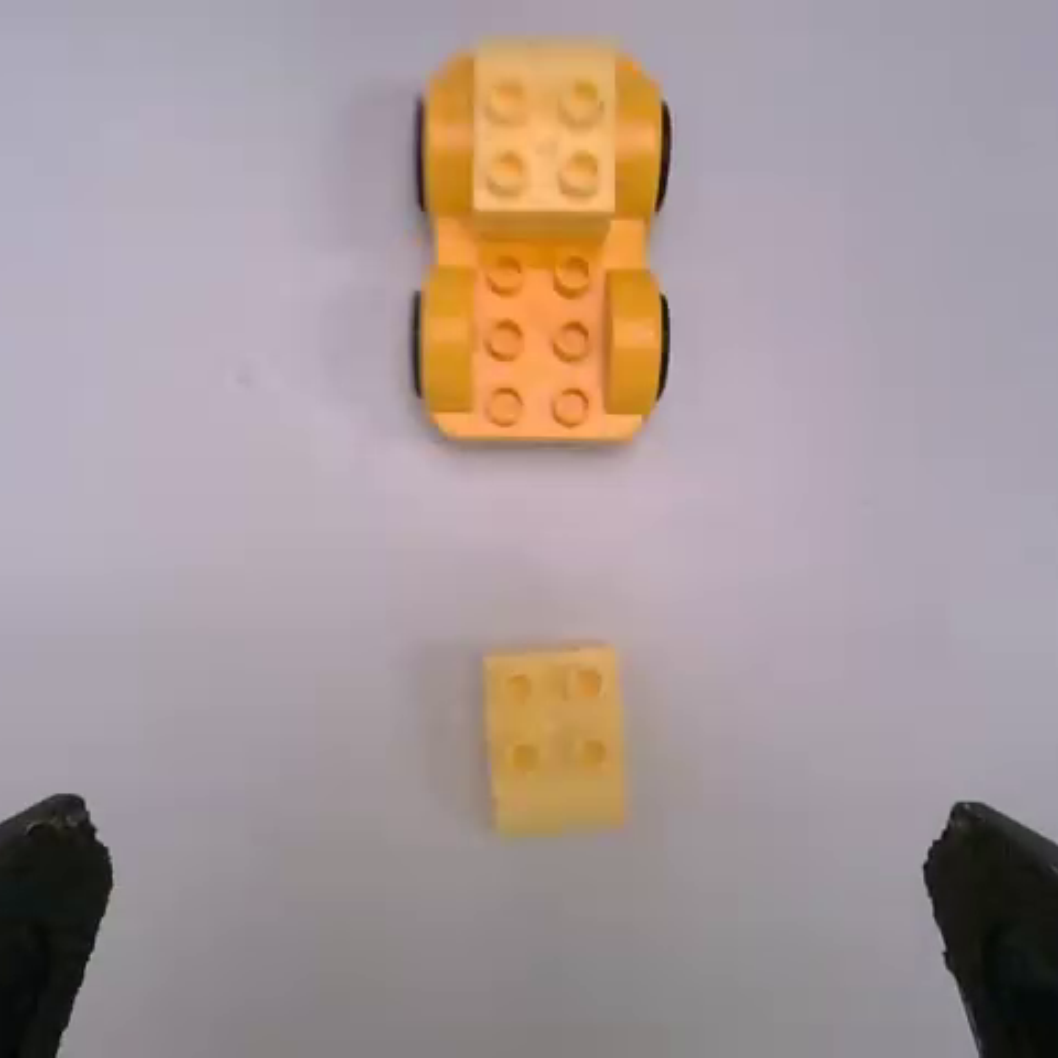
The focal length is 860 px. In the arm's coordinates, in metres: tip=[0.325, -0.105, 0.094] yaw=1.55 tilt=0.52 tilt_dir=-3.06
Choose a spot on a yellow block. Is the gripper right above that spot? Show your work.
Yellow block: at (552, 699)
Going straight down, the gripper lands at: (541, 712)
Offset right in the image ≈ 0.002 m
Offset up in the image ≈ 0.003 m
Image right, in the arm's axes = (cos(yaw), sin(yaw)) = (cos(1.55), sin(1.55)) = (0.021, 1.000)
Image up, in the arm's axes = (-sin(yaw), cos(yaw)) = (-1.000, 0.021)
Move = offset right × image right + offset up × image up = 0.002 × (0.021, 1.000) + 0.003 × (-1.000, 0.021) = (-0.003, 0.002) m
Target = tip + move = (0.325, -0.105) + (-0.003, 0.002) = (0.322, -0.103) m
Length of the move = √((-0.003)² + 0.002²) = 0.004 m
Lined up (within 0.02 m)? 0.004 < 0.02, so yes
